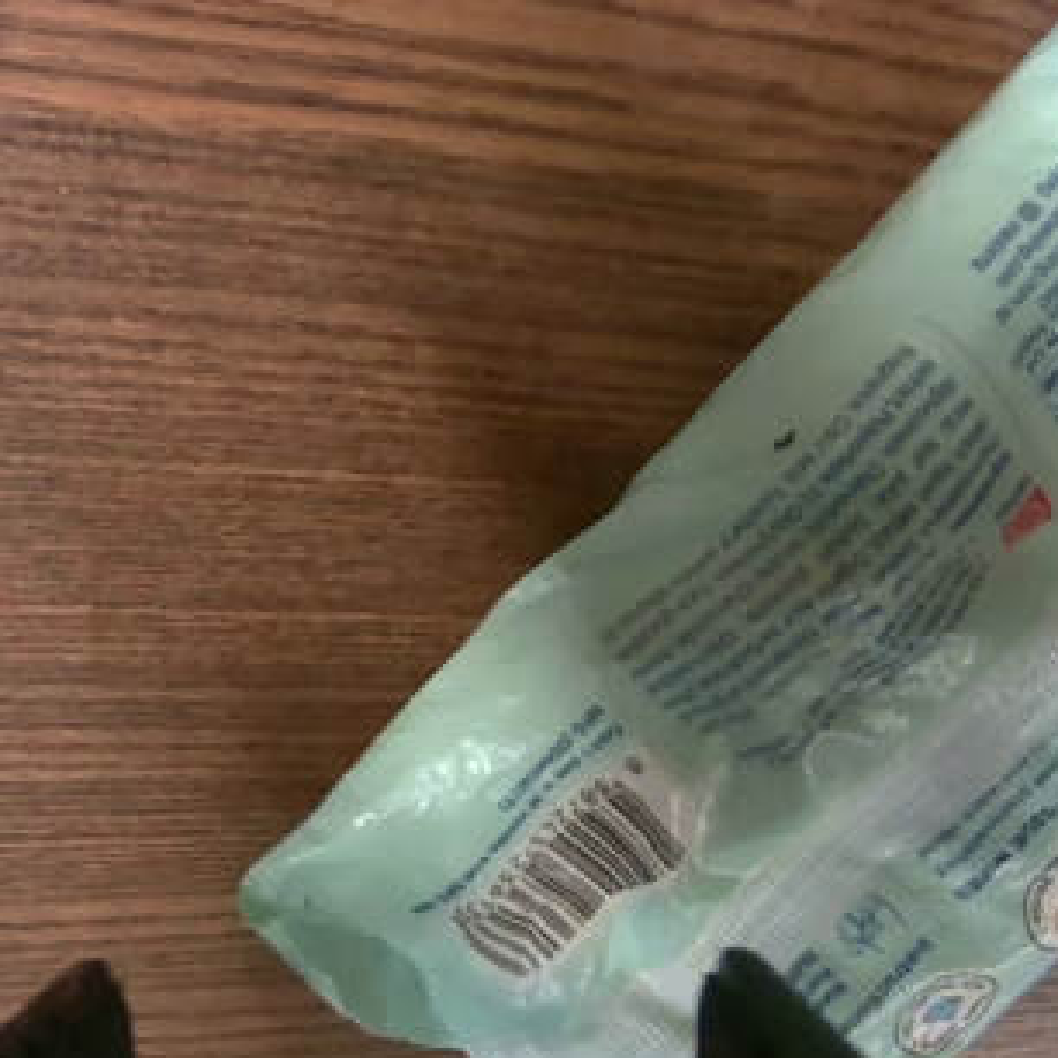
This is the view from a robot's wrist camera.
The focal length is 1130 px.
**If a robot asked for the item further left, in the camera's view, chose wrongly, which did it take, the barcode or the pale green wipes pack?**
The pale green wipes pack

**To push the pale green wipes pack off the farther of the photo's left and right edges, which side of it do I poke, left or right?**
Right

